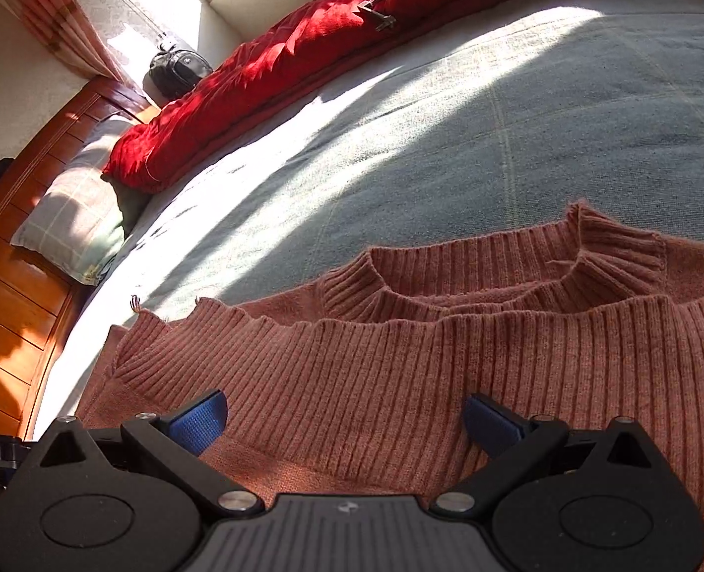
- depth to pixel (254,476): 161 mm
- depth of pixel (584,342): 127 mm
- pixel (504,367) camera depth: 143 mm
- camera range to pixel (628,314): 117 mm
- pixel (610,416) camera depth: 101 mm
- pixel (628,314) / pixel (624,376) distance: 26 mm
